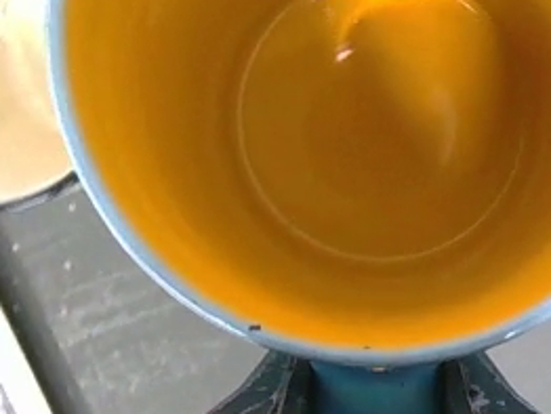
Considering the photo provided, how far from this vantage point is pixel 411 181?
0.15 m

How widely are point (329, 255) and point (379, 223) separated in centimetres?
1.1

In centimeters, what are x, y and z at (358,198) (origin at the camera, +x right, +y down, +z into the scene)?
(1.6, -0.2, 15.6)

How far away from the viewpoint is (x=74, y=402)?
30.4cm

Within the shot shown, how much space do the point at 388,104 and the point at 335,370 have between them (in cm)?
5.7

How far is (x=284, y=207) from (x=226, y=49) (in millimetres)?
31

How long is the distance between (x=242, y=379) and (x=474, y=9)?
0.18 meters

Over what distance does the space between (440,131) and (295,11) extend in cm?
3.4

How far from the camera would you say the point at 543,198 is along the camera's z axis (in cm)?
13.1

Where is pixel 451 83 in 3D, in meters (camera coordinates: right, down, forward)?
(0.033, -0.023, 0.151)

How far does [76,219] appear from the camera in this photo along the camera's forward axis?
292 mm

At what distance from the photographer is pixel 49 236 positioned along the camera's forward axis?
0.968ft

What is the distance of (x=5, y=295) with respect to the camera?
0.991ft

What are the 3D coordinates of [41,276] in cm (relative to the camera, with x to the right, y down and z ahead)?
(-7.9, 2.4, 29.8)

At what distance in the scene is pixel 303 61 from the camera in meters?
0.15

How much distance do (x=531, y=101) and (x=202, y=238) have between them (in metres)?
0.07

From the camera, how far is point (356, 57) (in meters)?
0.15

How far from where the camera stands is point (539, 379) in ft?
0.86
